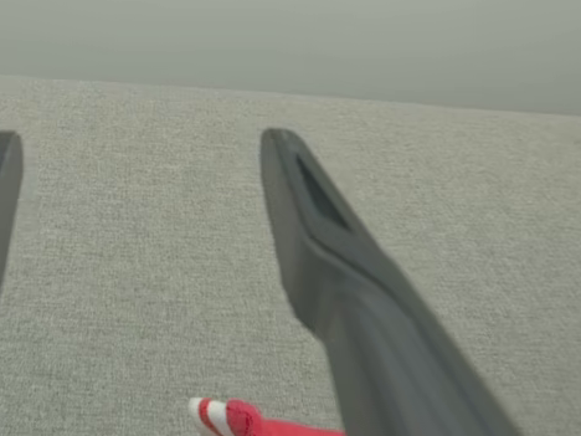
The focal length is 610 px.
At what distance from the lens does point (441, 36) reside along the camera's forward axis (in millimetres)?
730

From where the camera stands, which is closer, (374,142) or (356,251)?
(356,251)

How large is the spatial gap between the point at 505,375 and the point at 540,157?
219mm

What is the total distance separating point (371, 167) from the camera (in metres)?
0.420

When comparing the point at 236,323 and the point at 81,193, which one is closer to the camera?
the point at 236,323

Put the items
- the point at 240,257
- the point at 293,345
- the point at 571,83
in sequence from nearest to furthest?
the point at 293,345 → the point at 240,257 → the point at 571,83

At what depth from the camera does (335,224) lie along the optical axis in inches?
3.59

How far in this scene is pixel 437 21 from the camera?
71.5 centimetres

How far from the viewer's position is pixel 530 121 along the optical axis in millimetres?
556

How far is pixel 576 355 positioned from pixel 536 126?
26.1 centimetres

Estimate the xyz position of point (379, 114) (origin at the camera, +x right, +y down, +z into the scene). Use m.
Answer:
(0.067, -0.081, 0.496)

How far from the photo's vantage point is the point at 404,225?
14.90 inches

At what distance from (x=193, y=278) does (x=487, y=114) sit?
0.335 meters

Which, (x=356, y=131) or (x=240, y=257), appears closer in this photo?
(x=240, y=257)

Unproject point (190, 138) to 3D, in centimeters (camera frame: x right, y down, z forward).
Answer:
(-6.4, -5.2, 40.0)

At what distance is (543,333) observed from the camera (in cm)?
34.1

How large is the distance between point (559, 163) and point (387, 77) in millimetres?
306

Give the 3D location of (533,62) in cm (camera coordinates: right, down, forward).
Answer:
(27.4, -18.3, 77.4)

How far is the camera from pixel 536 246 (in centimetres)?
39.3

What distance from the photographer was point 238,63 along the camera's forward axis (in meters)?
0.711

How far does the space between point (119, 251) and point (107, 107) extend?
0.494ft

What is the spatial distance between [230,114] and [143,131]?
7.3 centimetres

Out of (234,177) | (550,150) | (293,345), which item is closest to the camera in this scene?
(293,345)
